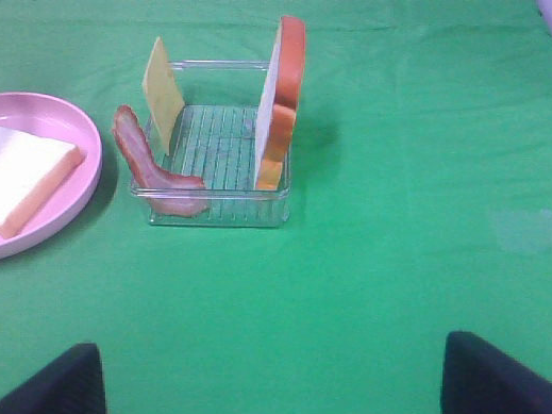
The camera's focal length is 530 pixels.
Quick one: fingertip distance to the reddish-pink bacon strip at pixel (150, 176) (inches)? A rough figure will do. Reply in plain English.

The Euclidean distance from the gripper fingertips to the reddish-pink bacon strip at pixel (150, 176) is 14 inches.

